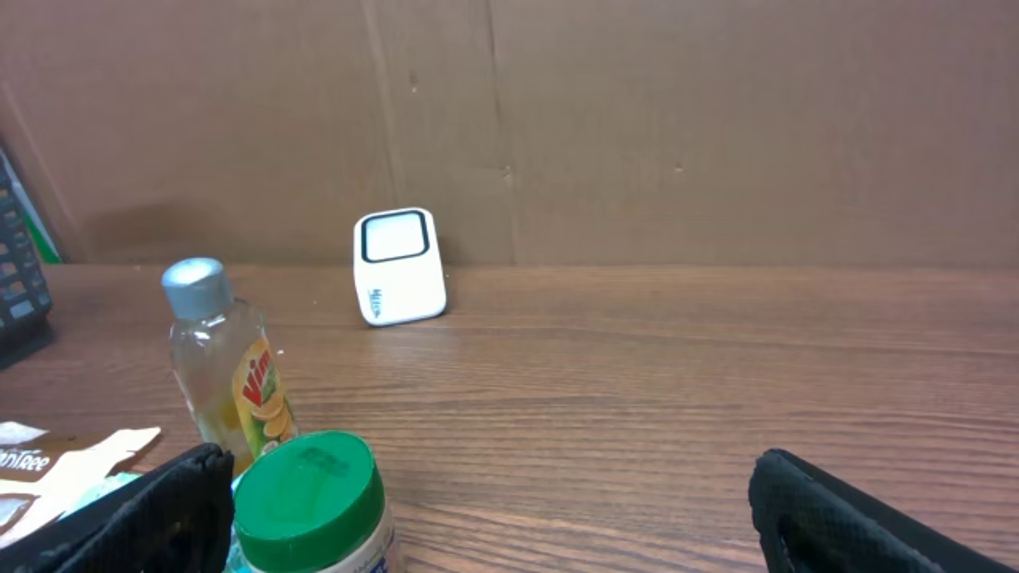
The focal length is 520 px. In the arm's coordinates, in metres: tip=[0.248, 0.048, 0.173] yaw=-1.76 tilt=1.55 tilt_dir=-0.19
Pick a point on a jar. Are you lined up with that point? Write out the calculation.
Jar: at (312, 502)
Going straight down, the gripper lands: below the image
Error right in the image ≈ -0.096 m
Error up in the image ≈ 0.093 m
Image right, in the arm's axes = (cos(yaw), sin(yaw)) = (cos(-1.76), sin(-1.76)) = (-0.188, -0.982)
Image up, in the arm's axes = (-sin(yaw), cos(yaw)) = (0.982, -0.188)
Move = error right × image right + error up × image up = -0.096 × (-0.188, -0.982) + 0.093 × (0.982, -0.188) = (0.109, 0.077) m
Goal = tip + move = (0.248, 0.048) + (0.109, 0.077) = (0.357, 0.125) m
Length of the move = √(0.109² + 0.077²) = 0.133 m
Lined up (within 0.02 m)? 0.133 ≥ 0.02, so no
